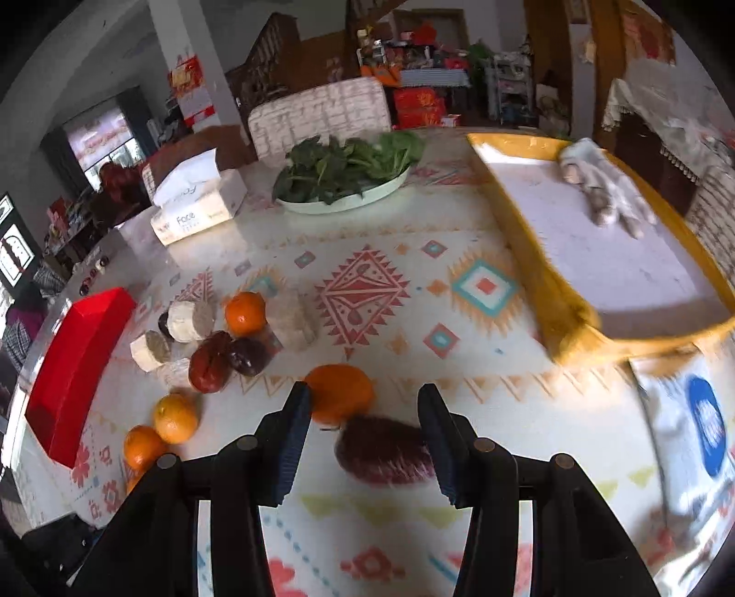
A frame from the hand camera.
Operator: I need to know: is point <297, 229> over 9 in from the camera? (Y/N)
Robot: Y.
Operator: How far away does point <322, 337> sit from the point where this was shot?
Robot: 18.8 cm.
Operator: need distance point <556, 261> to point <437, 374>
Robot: 14.0 cm.
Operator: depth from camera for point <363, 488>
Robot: 12.3 cm.
